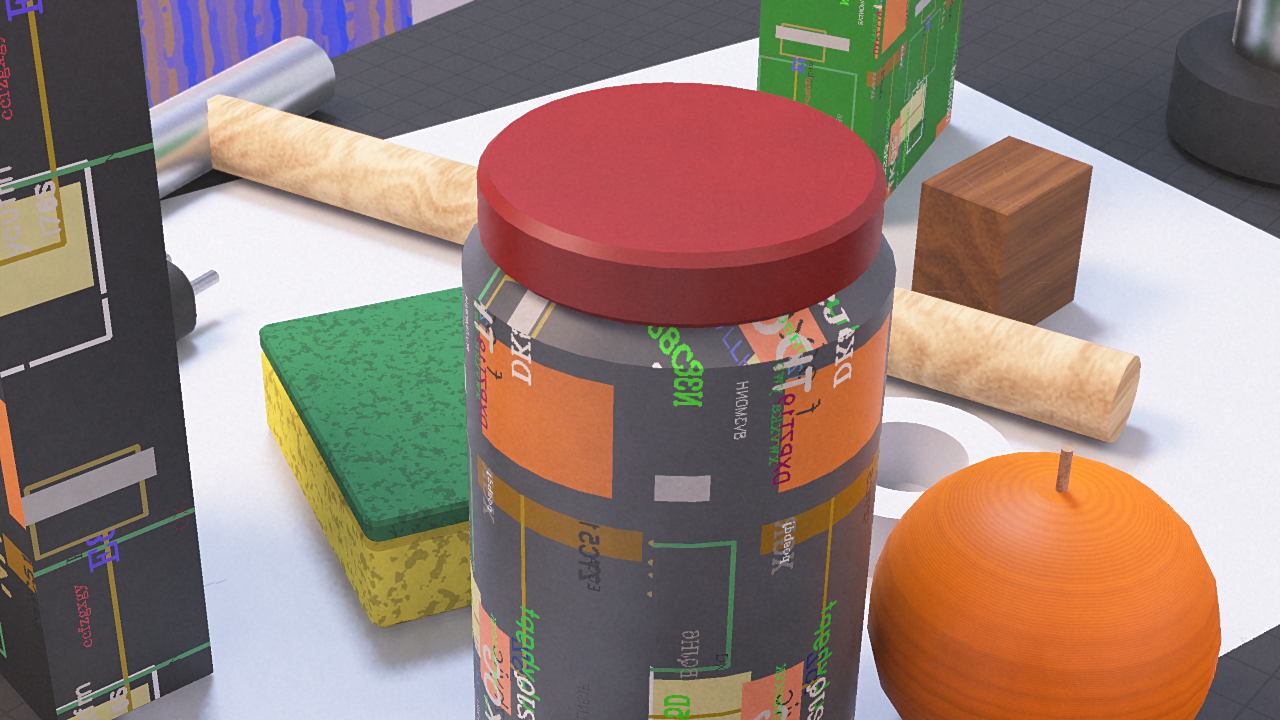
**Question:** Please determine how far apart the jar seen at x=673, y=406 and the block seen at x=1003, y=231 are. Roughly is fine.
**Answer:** 25 centimeters

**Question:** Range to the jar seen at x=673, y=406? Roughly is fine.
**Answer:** 37 centimeters

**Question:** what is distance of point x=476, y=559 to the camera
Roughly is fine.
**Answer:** 42 centimeters

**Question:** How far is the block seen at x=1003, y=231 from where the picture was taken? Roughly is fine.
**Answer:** 59 centimeters

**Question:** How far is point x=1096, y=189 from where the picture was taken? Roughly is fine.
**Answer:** 70 centimeters

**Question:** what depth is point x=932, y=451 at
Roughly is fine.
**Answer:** 54 centimeters

